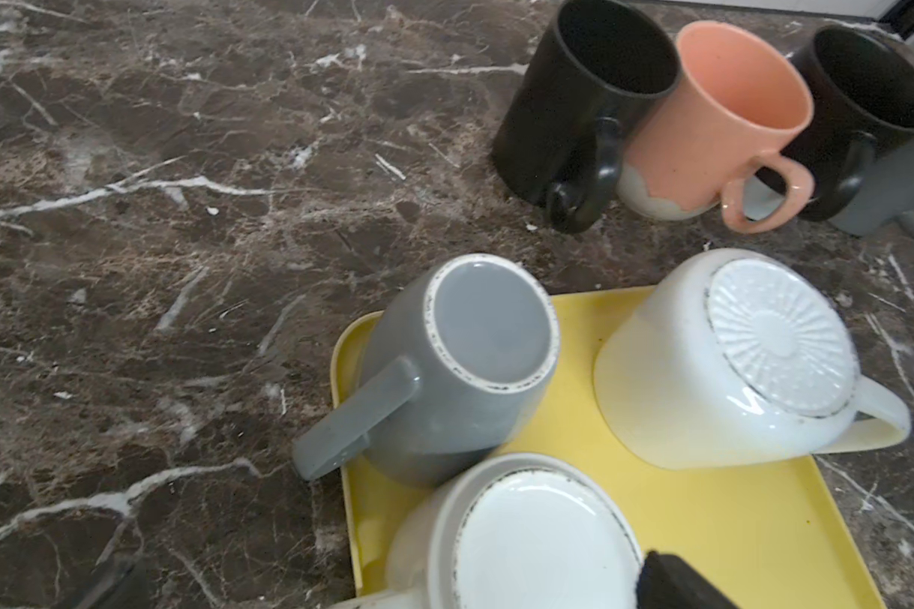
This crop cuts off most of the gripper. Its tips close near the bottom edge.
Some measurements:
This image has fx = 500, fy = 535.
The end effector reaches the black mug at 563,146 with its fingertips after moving eleven centimetres to the right, three centimetres up and twenty-five centimetres forward.
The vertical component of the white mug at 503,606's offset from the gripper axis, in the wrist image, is seven centimetres down.
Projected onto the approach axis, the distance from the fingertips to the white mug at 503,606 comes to four centimetres.
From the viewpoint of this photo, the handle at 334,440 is twenty centimetres away.
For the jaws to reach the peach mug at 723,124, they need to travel nineteen centimetres to the right, four centimetres up and twenty-four centimetres forward.
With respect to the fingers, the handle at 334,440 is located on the left.
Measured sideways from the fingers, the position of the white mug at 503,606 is four centimetres to the right.
